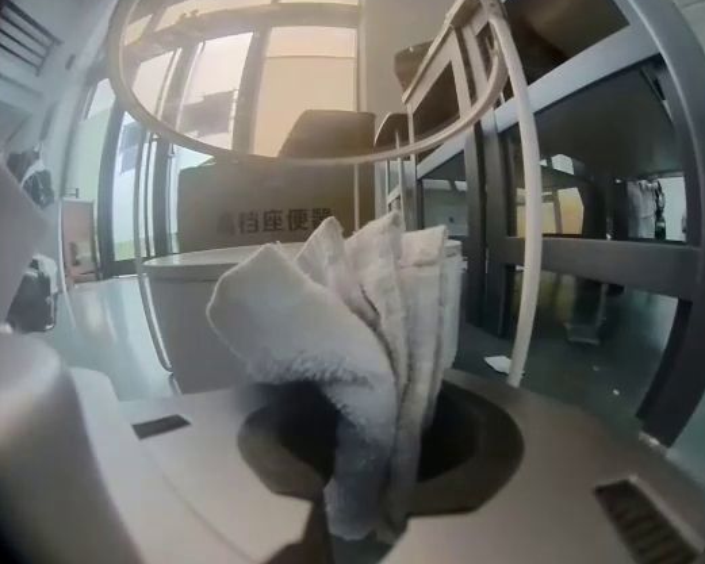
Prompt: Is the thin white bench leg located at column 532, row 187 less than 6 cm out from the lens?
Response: Nope

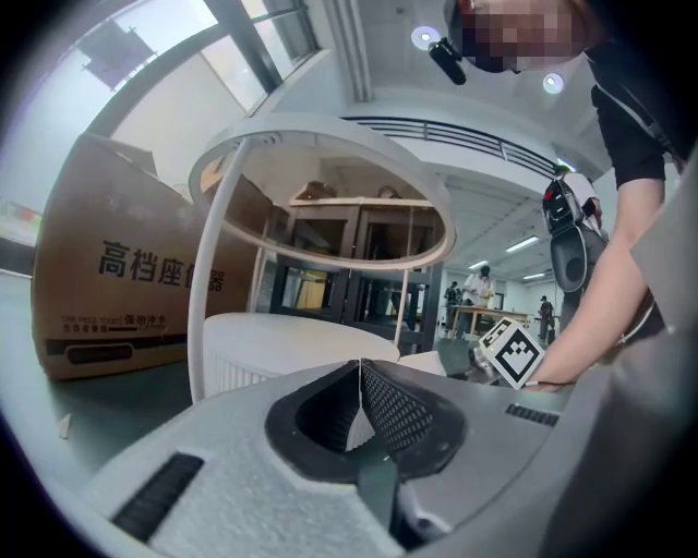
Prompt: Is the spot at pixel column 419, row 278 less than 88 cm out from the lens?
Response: Yep

